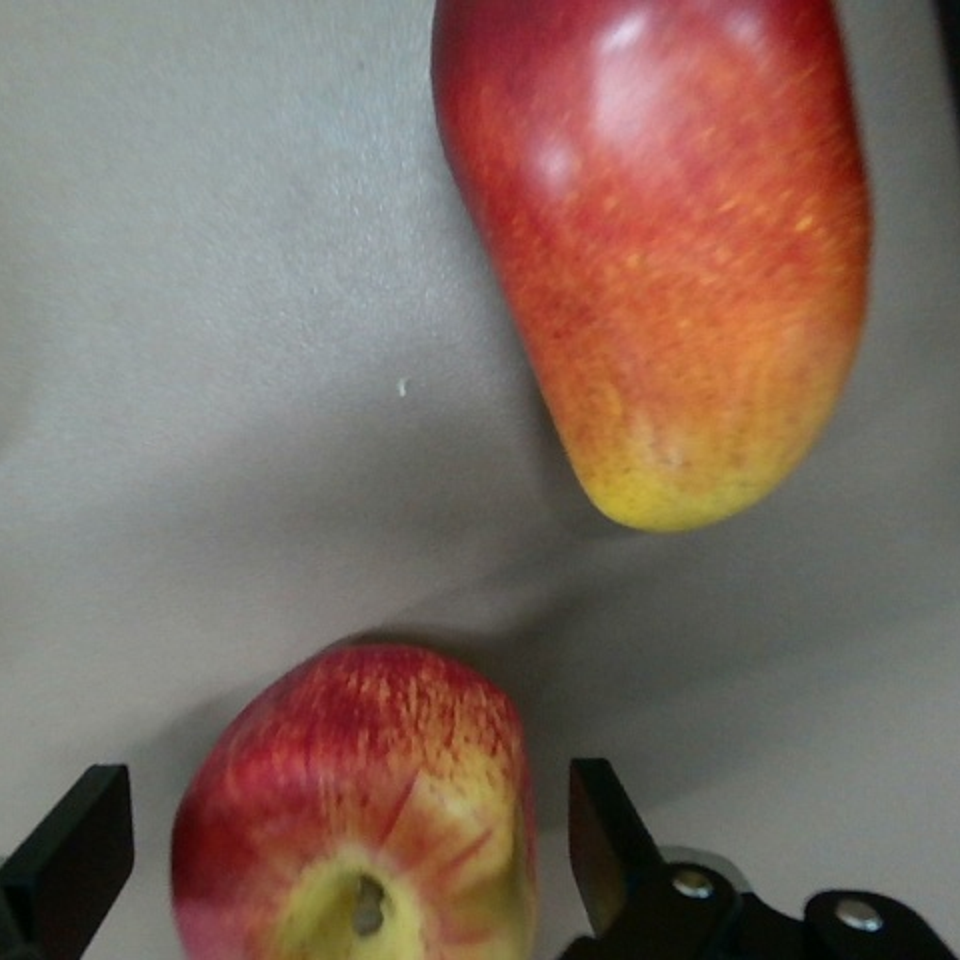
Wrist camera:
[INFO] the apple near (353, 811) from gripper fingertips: 1.6 in
